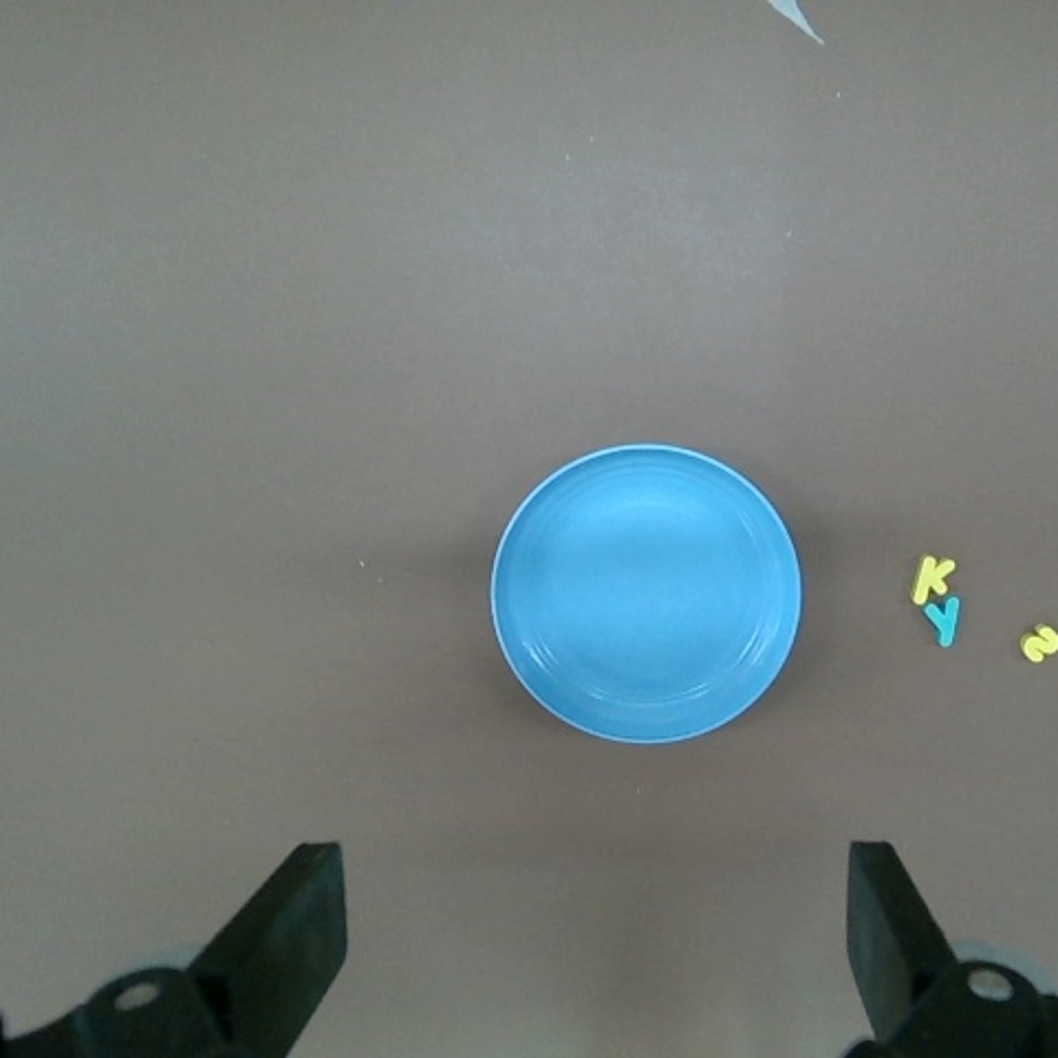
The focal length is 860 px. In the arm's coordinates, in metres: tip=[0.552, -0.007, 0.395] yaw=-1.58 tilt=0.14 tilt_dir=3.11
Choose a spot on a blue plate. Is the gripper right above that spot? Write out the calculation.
Blue plate: pixel (646, 596)
Spot straight below the gripper: (637, 494)
Error right in the image ≈ 0.005 m
Error up in the image ≈ -0.068 m
Image right, in the arm's axes = (cos(yaw), sin(yaw)) = (cos(-1.58), sin(-1.58)) = (-0.009, -1.000)
Image up, in the arm's axes = (-sin(yaw), cos(yaw)) = (1.000, -0.009)
Move = error right · image right + error up · image up = 0.005 · (-0.009, -1.000) + (-0.068) · (1.000, -0.009) = (-0.068, -0.004) m
Target = tip + move = (0.552, -0.007) + (-0.068, -0.004) = (0.484, -0.011) m
Distance to move = √((-0.068)² + (-0.004)²) = 0.068 m
Lined up (within 0.02 m)? 0.068 ≥ 0.02, so no
